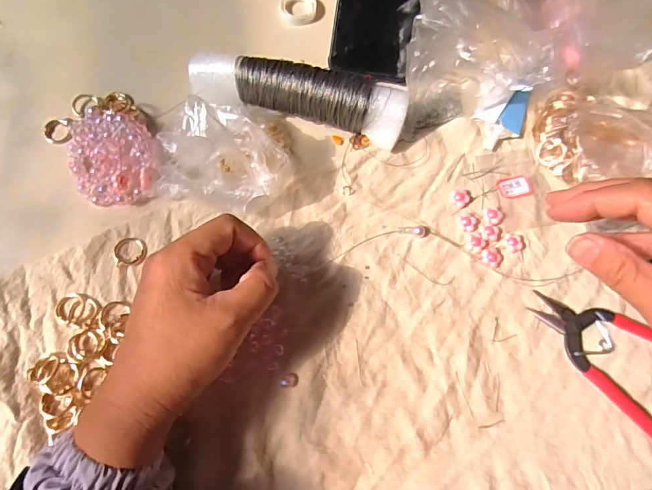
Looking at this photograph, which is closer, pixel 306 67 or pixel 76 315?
pixel 76 315

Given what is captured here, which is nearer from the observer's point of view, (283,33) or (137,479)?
(137,479)

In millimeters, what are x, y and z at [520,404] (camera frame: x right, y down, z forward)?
(138, 112, 313)

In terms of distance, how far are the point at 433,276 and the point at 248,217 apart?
6.00 inches

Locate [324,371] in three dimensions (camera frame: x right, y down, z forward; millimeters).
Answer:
(-1, 90, 313)

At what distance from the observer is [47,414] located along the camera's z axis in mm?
292

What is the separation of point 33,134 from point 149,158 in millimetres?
109

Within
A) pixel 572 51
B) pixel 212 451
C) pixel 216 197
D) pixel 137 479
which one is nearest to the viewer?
pixel 137 479

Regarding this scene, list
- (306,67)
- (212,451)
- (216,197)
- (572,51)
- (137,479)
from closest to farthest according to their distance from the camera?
(137,479), (212,451), (216,197), (306,67), (572,51)

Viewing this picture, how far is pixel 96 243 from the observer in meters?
0.332

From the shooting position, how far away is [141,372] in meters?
0.233

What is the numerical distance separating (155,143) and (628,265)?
338 mm

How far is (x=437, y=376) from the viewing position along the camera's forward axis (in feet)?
1.032

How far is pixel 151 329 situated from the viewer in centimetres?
23.9

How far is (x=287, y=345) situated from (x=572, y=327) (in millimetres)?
208

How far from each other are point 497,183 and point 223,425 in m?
0.282

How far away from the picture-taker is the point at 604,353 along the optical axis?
325 millimetres

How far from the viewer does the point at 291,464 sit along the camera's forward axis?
0.291 metres

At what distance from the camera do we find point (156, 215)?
0.342 m

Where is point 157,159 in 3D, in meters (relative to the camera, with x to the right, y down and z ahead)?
(-0.138, -0.070, 0.355)

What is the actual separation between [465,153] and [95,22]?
0.359m

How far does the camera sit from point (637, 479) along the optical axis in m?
0.302
